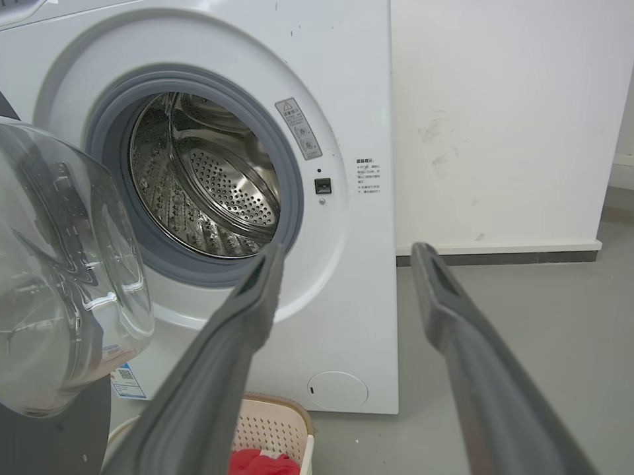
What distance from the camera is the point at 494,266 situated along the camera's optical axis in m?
1.08

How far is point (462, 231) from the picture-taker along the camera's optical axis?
1.06m

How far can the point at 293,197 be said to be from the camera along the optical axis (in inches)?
18.91

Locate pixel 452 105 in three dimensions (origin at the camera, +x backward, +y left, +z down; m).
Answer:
(-0.901, -0.387, -0.380)

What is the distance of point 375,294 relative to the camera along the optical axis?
510 mm

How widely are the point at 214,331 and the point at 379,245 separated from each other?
0.41 m

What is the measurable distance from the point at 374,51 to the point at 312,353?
48.1 centimetres

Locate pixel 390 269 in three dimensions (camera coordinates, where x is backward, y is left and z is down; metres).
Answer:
(-0.485, -0.110, 0.048)

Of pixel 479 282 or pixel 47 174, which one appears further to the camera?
pixel 479 282

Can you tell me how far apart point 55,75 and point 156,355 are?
0.50m

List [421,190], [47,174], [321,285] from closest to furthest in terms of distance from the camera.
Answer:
[47,174] → [321,285] → [421,190]

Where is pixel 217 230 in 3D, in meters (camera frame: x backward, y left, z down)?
(-0.862, 0.255, -0.018)

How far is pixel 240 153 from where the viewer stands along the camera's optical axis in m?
0.88

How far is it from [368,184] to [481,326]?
14.51 inches

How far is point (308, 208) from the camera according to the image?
48.7 centimetres

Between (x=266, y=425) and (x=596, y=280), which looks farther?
(x=596, y=280)

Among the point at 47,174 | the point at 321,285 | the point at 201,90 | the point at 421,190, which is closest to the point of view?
the point at 47,174

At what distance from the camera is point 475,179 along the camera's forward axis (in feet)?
3.20

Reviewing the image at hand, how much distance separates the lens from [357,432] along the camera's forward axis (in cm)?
64.2

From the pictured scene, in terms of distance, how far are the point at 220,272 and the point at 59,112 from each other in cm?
33.4

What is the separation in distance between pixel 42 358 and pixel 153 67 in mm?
363

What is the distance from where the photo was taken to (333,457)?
60.4 centimetres
